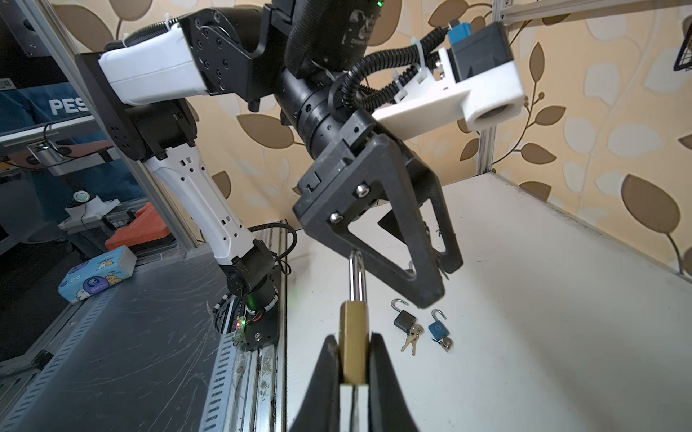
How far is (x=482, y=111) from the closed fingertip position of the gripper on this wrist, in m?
0.14

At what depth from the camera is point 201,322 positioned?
1.724ft

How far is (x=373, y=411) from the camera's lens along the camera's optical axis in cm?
6.3

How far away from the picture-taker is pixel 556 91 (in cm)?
58.8

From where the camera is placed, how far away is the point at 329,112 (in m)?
0.17

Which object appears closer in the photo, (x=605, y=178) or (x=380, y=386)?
(x=380, y=386)

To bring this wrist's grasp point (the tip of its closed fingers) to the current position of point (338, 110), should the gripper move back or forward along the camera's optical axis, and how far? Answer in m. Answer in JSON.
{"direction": "forward", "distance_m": 0.073}

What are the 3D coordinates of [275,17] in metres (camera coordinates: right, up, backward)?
(-0.057, 0.129, -0.174)

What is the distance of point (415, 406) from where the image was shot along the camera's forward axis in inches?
13.60

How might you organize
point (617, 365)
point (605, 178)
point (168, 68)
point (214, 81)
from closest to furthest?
point (214, 81)
point (168, 68)
point (617, 365)
point (605, 178)

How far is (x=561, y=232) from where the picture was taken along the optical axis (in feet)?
1.84

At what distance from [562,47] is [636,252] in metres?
0.44

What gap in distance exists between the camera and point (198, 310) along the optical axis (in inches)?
21.73

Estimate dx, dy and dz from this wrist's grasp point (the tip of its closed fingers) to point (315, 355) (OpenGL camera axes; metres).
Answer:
(-0.068, -0.191, -0.334)

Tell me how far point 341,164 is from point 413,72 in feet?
0.26

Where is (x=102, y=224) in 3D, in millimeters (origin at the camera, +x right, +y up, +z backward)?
(-1077, -59, -1031)

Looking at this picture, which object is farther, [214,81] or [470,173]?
[470,173]

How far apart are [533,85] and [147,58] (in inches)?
31.71

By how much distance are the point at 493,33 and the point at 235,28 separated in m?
0.18

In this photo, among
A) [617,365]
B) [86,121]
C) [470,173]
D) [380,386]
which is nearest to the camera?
[380,386]

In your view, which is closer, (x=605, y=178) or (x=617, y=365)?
(x=617, y=365)

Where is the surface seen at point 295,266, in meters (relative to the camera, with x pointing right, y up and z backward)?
(-0.153, -0.137, -0.623)

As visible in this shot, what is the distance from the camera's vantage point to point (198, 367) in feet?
1.46

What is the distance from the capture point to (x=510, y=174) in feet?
2.59

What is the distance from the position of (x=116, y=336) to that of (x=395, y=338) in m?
0.61

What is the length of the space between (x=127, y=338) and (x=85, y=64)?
0.52 metres

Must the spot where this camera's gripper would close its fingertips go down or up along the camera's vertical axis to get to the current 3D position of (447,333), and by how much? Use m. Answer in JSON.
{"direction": "down", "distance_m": 0.146}
